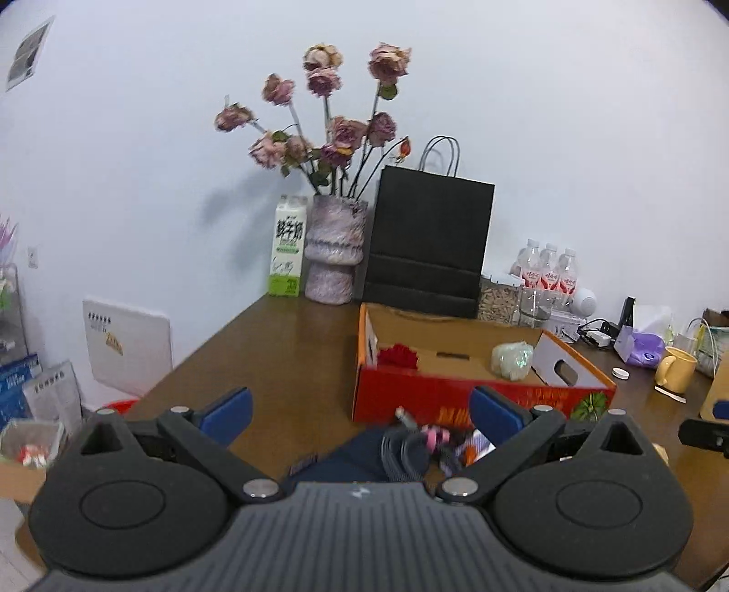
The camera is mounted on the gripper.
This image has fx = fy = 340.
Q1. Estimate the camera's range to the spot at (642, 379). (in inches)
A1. Approx. 21.4 inches.

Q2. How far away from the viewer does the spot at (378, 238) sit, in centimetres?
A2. Approx. 73.6 centimetres.

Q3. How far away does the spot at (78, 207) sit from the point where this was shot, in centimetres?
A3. Approx. 85.8 centimetres.

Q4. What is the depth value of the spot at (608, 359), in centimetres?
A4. Approx. 64.6 centimetres.

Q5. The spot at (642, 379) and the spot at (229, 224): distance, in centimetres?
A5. Approx. 108.9 centimetres.

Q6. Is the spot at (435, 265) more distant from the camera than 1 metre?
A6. Nope.

